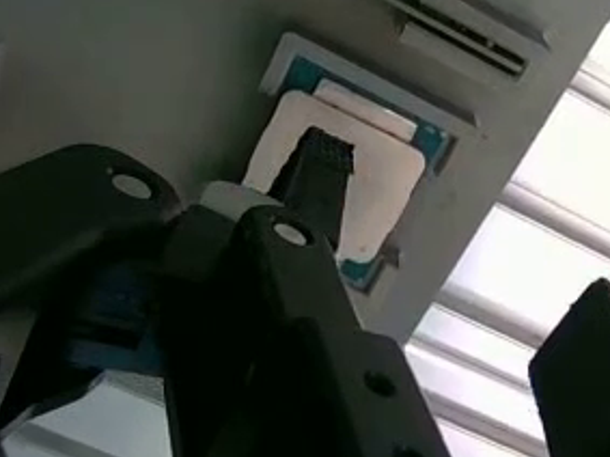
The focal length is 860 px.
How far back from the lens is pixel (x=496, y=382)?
283 millimeters
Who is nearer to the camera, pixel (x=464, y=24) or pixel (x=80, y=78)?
pixel (x=464, y=24)
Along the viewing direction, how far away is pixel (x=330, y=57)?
225 millimeters
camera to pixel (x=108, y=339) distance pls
107 millimeters
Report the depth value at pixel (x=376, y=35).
231 millimeters
